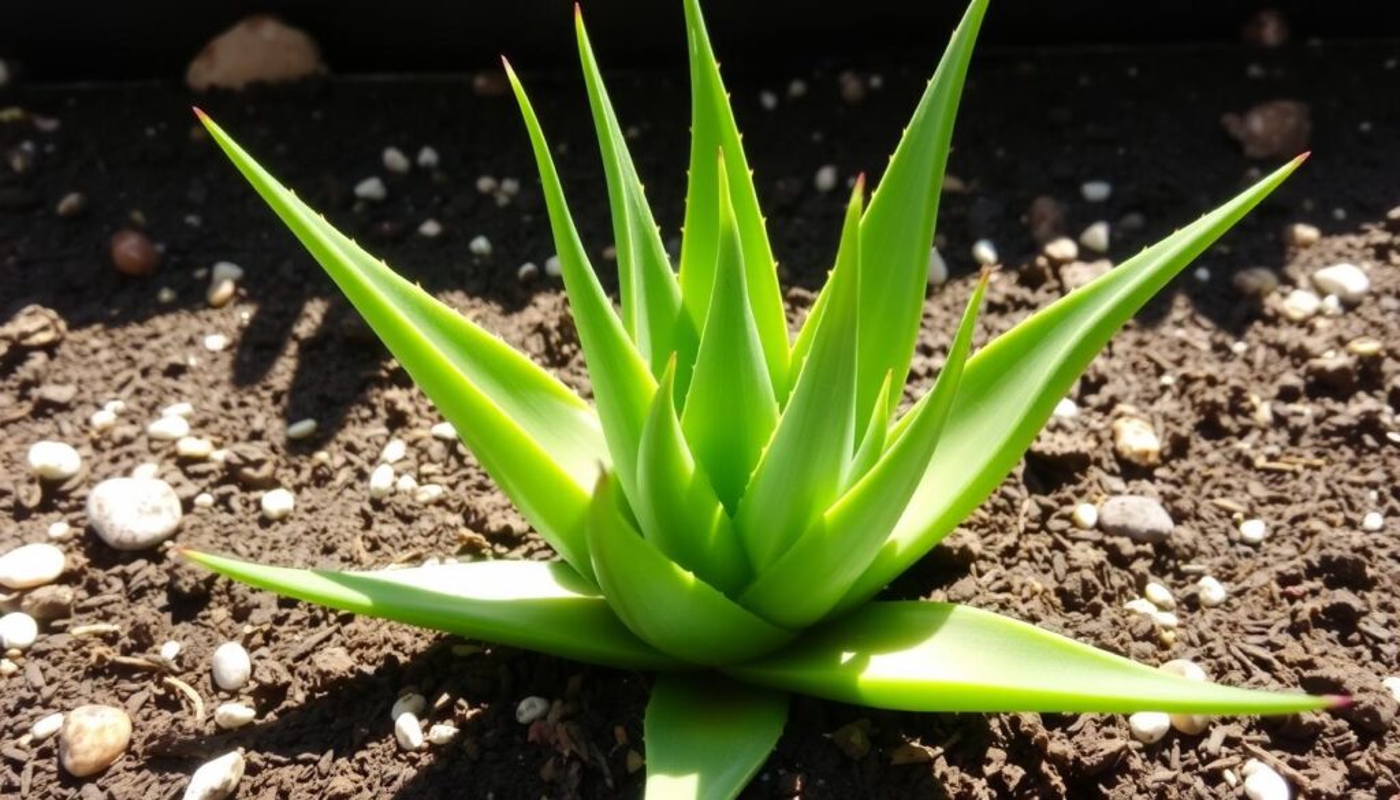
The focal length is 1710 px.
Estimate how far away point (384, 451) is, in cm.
48.3
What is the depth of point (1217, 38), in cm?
62.0
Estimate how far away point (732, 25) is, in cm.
61.0
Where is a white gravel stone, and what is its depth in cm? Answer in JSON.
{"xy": [133, 512], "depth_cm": 46.4}
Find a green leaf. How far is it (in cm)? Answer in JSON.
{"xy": [986, 670], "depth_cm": 36.8}
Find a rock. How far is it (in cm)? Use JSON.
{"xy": [253, 55], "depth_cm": 60.4}
